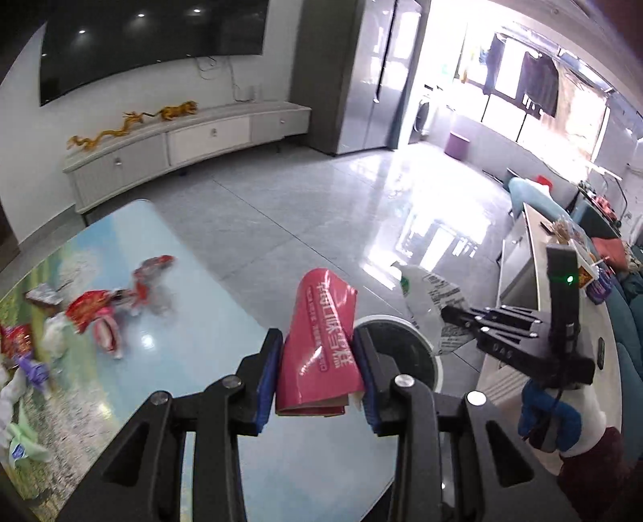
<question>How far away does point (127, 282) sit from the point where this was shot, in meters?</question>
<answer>0.262m</answer>
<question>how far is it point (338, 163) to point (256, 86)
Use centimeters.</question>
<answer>93.0cm</answer>
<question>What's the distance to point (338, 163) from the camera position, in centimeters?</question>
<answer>181.2cm</answer>
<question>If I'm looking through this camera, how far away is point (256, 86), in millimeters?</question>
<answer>1482mm</answer>
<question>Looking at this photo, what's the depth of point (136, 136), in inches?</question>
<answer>35.7in</answer>
